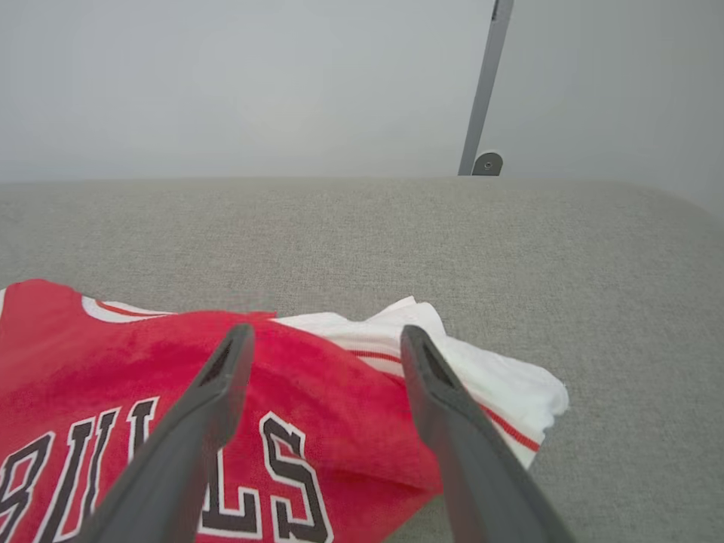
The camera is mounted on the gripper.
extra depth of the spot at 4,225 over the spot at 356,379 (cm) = 14.2
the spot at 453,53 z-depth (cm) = 49.1
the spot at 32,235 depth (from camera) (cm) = 30.4
